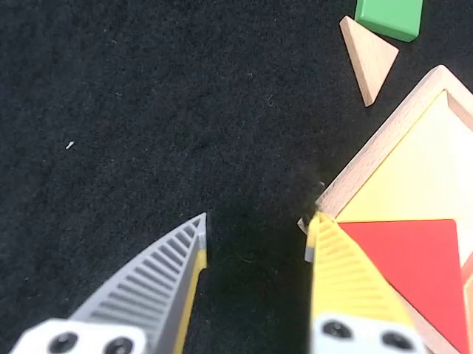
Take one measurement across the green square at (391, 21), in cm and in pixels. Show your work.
Actual size ≈ 3.6 cm
Endpoints: (356, 21), (420, 21)
Size in pixels = 420 − 356 = 64 px
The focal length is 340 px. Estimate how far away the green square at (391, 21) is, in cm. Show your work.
Distance = focal length × actual size ÷ size in pixels = 340 × 3.6 ÷ 64 = 19.1 cm
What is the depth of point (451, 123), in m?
0.18
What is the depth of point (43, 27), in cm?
15.6
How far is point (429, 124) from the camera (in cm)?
18.0
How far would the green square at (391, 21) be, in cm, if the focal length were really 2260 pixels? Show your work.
Distance = focal length × actual size ÷ size in pixels = 2260 × 3.6 ÷ 64 = 127.1 cm
